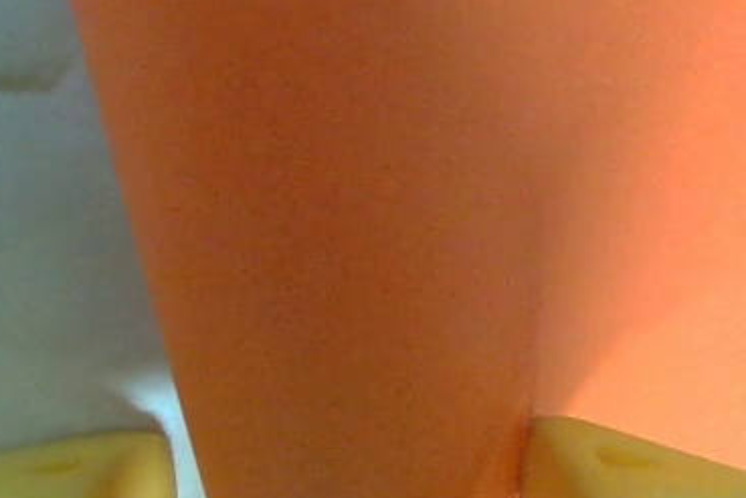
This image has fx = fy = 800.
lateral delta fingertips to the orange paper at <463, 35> It's 0.012 m right.
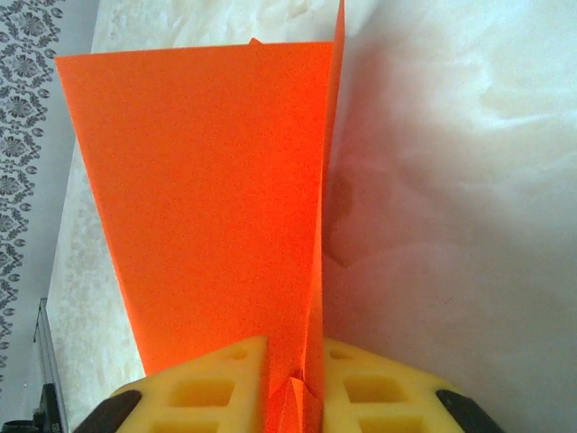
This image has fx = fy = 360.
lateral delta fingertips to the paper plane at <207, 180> It's 0.022 m left.
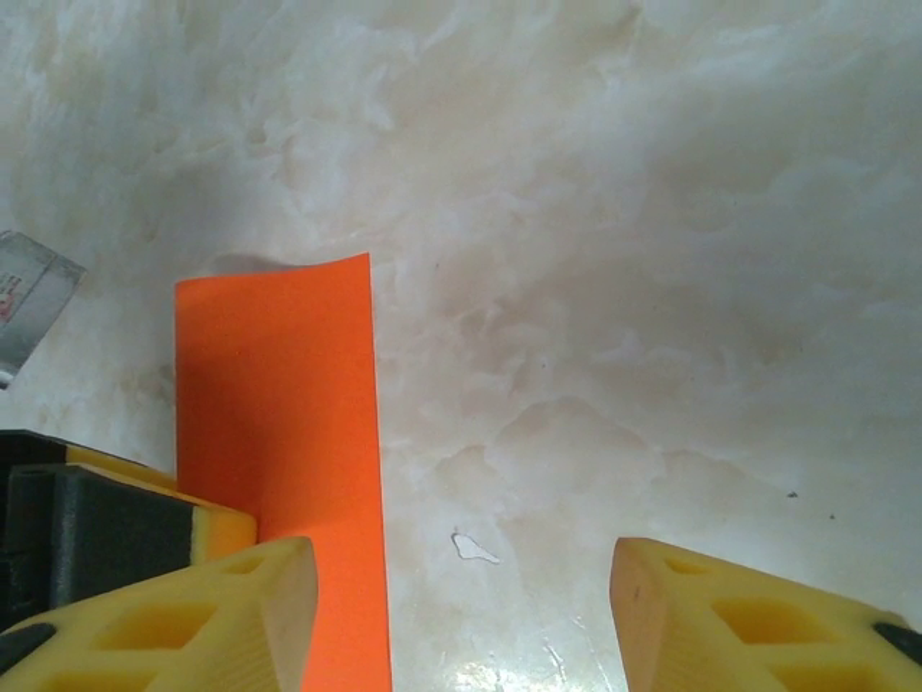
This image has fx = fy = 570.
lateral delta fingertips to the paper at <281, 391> It's 0.068 m left.
